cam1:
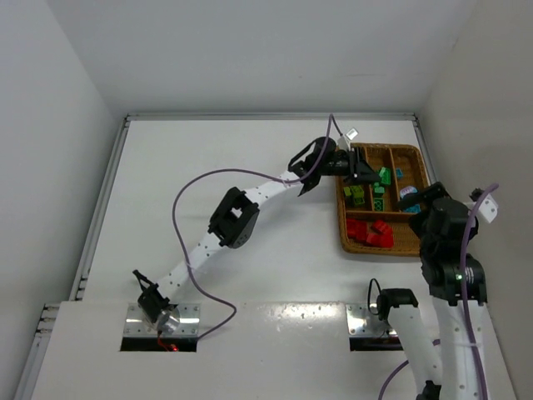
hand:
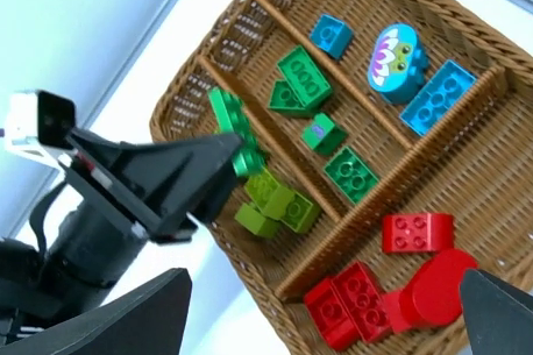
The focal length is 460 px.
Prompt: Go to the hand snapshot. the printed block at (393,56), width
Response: 4.8 cm

